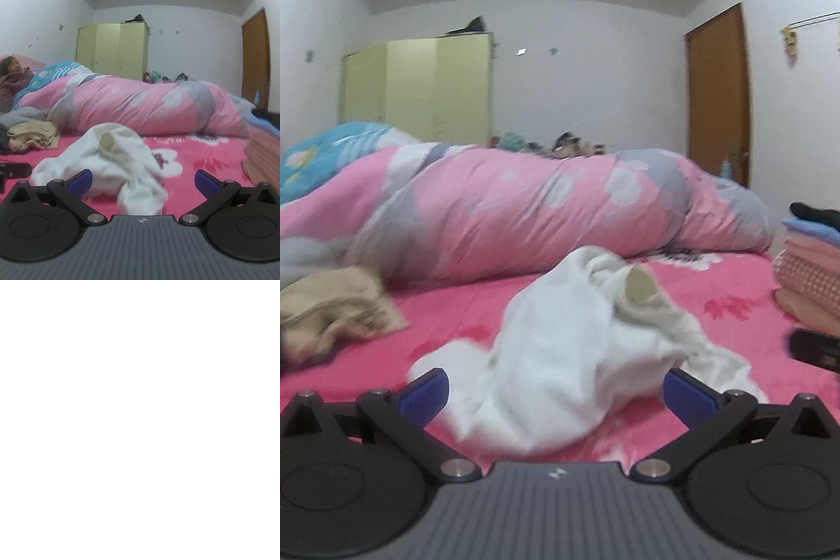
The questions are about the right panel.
Input: Need depth of the crumpled white garment at (576, 344) from the camera.
Output: 25.0 centimeters
Input: Can you tell how far the spot at (630, 381) is from the camera?
Output: 25.6 centimeters
Input: Tell me how far into the scene the spot at (563, 452) sits, measured from the camera.
Output: 22.4 centimeters
Input: what depth is the spot at (772, 149) at
Output: 159.3 centimeters
Input: Looking at this photo, is the spot at (770, 146) or the spot at (751, 452) farther from where the picture was taken?
Output: the spot at (770, 146)
Input: Estimate the camera's range to the spot at (737, 61).
Output: 169.2 centimeters
